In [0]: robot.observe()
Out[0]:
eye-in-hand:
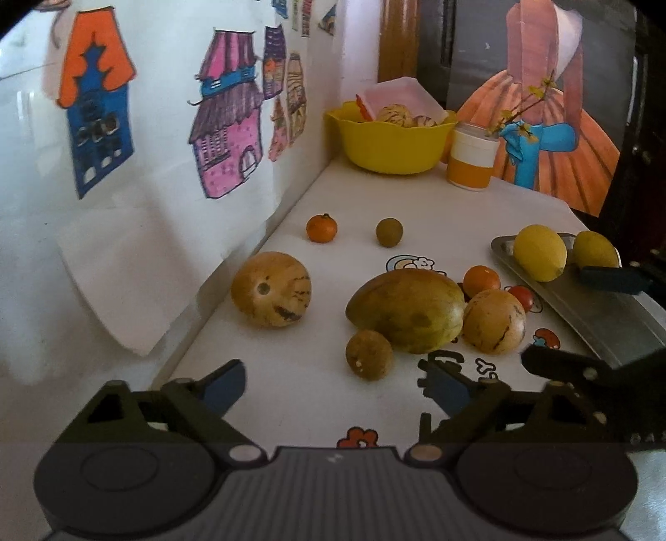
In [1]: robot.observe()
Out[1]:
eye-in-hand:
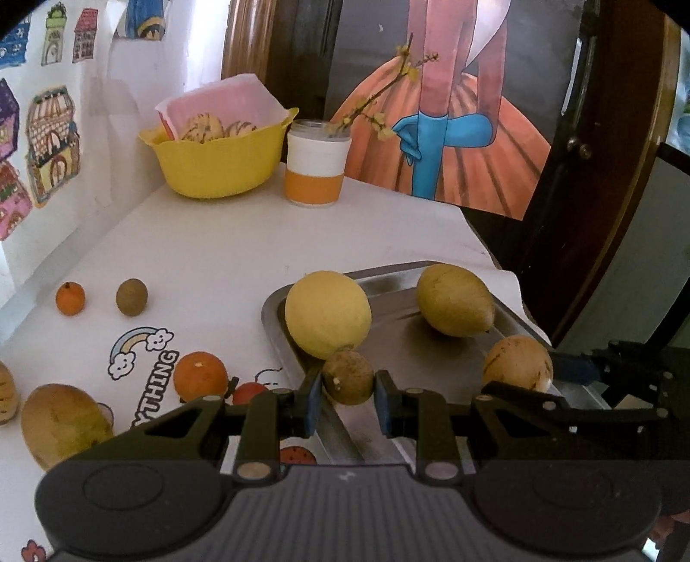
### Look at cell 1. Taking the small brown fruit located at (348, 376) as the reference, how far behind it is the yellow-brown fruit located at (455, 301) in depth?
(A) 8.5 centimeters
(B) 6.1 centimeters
(A) 8.5 centimeters

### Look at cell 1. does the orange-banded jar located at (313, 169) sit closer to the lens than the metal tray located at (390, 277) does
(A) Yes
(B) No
(B) No

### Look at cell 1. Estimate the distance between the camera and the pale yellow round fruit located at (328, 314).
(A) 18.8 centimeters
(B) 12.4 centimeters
(A) 18.8 centimeters

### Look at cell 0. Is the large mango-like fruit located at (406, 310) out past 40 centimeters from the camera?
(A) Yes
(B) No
(B) No

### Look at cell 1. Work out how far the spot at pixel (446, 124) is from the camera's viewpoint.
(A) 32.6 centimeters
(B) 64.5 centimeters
(B) 64.5 centimeters

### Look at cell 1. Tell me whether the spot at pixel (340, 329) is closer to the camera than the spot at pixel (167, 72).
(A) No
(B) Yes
(B) Yes

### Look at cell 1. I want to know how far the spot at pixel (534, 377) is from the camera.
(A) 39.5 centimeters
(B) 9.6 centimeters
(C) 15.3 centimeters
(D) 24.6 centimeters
(C) 15.3 centimeters

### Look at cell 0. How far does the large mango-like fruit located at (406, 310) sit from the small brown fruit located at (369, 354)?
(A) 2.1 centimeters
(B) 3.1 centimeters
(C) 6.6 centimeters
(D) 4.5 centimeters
(B) 3.1 centimeters

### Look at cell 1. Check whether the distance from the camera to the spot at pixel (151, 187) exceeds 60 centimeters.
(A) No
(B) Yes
(A) No

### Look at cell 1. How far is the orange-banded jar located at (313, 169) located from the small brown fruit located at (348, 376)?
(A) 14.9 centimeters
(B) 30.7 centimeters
(B) 30.7 centimeters

